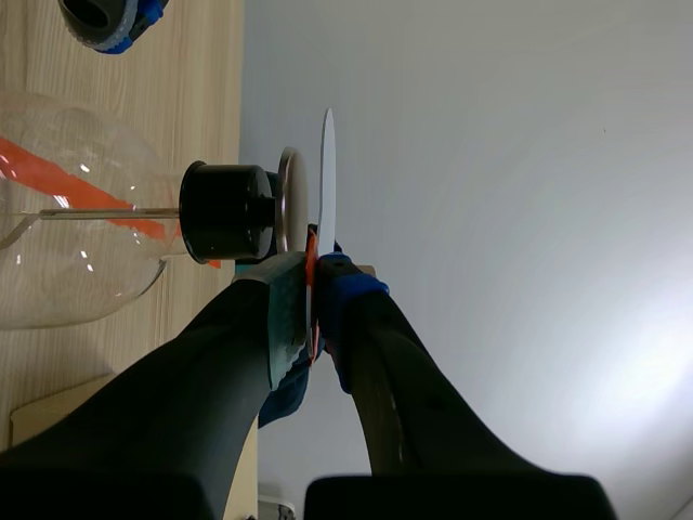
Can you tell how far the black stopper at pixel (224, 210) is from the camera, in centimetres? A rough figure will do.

Around 15 centimetres.

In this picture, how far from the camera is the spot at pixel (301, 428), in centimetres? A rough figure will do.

Around 161 centimetres.

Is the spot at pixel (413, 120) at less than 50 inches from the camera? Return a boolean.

True

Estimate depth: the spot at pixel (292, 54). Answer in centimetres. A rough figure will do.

Around 87 centimetres.

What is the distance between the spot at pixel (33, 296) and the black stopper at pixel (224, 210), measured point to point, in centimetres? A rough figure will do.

Around 16 centimetres.

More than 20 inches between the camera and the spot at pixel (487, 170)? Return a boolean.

True

